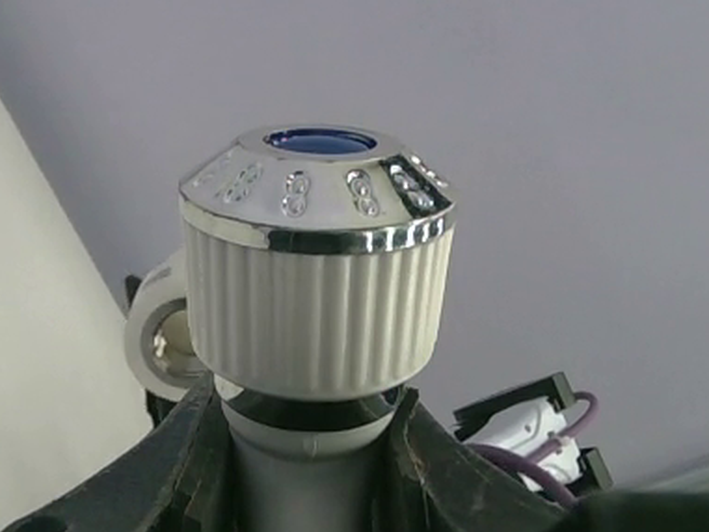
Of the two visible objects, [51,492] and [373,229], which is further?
[51,492]

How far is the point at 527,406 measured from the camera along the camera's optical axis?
531mm

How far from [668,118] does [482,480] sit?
2.429ft

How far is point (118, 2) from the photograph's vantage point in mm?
796

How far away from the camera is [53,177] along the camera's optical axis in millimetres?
854

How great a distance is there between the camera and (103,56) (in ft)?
2.667

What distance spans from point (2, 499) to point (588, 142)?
2.082 ft

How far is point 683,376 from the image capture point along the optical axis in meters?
0.805

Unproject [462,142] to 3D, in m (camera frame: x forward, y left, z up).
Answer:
(0.778, -0.113, 0.129)

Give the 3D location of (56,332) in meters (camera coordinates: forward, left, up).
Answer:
(0.694, 0.289, -0.064)

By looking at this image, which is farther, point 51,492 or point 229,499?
point 51,492

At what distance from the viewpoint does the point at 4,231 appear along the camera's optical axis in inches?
26.98

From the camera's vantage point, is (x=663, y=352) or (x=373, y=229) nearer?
(x=373, y=229)

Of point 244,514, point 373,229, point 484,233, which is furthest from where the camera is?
point 484,233

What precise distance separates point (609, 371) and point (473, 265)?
0.192 metres

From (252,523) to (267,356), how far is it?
31 mm

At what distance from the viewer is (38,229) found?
736 mm

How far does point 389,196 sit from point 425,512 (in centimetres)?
3.8

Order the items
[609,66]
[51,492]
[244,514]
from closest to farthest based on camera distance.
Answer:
[244,514] → [51,492] → [609,66]

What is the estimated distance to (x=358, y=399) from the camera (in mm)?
101

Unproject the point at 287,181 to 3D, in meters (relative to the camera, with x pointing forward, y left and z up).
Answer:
(0.090, 0.008, 0.010)

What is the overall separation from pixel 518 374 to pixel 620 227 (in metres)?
0.195

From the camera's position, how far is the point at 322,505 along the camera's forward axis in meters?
0.106
